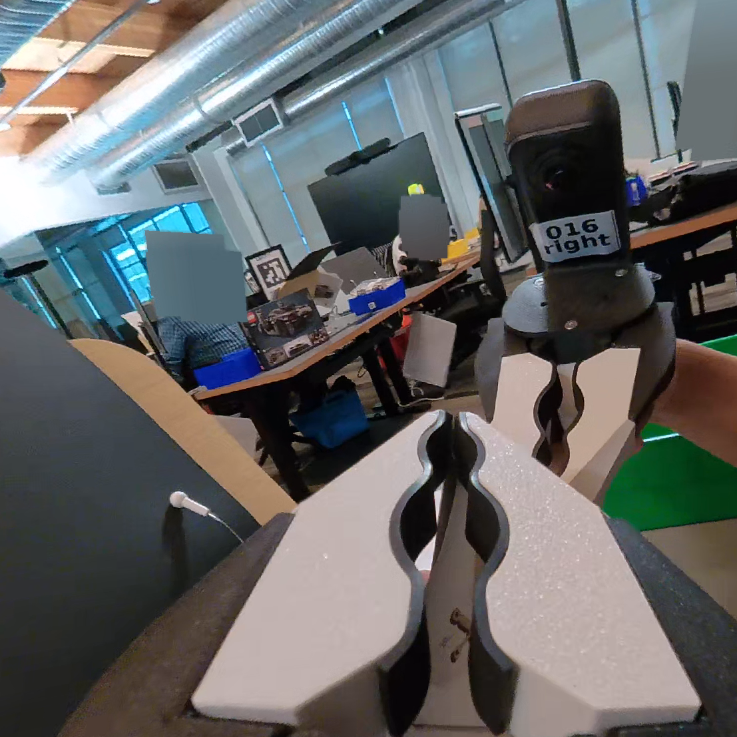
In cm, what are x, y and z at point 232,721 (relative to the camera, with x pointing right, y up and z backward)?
(-1.6, -4.2, -6.0)

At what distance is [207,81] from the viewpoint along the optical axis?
18.942ft

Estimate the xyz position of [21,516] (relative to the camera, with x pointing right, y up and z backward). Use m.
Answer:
(-0.188, -0.088, -0.323)

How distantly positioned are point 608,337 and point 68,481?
318 mm

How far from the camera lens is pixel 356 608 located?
73 millimetres

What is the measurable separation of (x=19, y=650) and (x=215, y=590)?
0.27 meters

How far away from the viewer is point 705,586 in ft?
1.19

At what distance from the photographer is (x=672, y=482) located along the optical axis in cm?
42.5

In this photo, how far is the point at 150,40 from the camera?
227.67 inches

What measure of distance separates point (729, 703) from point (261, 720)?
0.06m

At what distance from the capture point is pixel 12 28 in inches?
137.93

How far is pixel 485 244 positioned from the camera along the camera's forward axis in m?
3.60

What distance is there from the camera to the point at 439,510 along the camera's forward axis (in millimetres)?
189

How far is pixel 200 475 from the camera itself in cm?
39.4

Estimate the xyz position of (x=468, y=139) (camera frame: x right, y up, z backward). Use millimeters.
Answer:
(228, 463, -1219)
